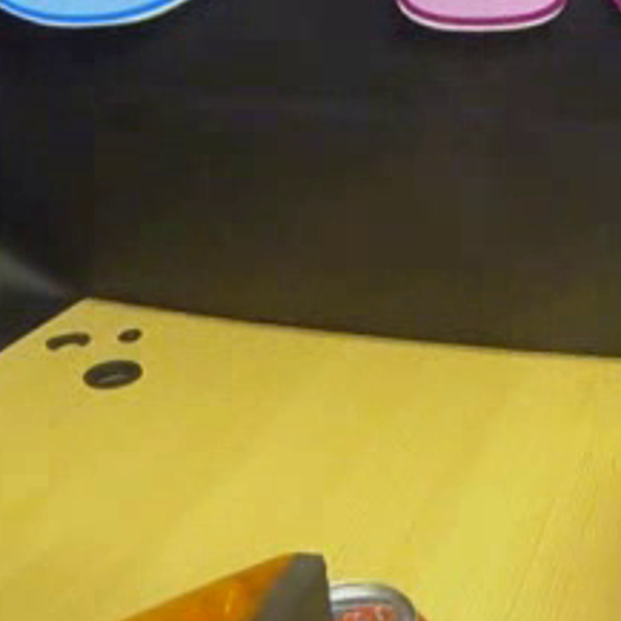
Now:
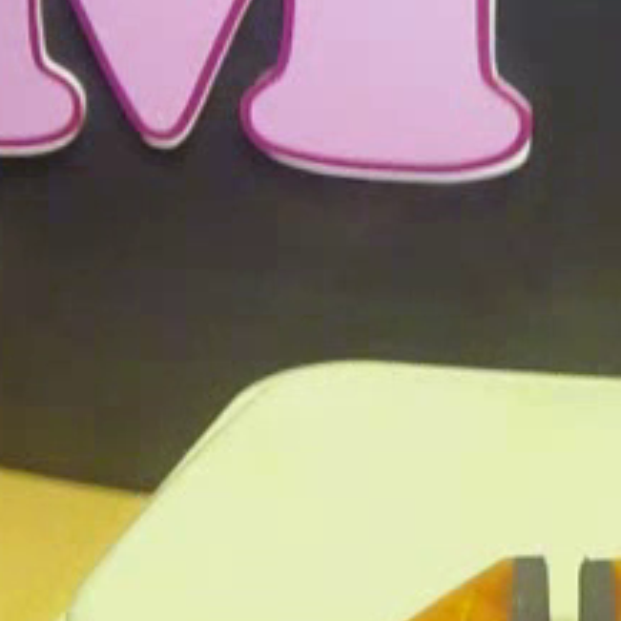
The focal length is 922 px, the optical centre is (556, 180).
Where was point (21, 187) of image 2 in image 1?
[492, 62]
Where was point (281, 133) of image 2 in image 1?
out of view
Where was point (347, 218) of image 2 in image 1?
out of view
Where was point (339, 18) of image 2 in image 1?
out of view
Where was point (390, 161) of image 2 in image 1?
out of view
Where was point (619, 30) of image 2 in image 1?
out of view
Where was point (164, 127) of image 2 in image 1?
out of view
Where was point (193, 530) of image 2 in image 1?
out of view
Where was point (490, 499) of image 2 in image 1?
out of view
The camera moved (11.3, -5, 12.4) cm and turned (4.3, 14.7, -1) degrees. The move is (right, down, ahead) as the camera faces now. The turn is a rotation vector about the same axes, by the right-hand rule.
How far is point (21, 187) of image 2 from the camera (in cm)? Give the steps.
In image 1: (492, 62)
Lens distortion: too large to triangulate
Depth by eye: about 46.5 cm
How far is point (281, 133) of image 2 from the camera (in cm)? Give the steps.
In image 1: out of view, so can't triangulate
Depth by eye: about 46.2 cm
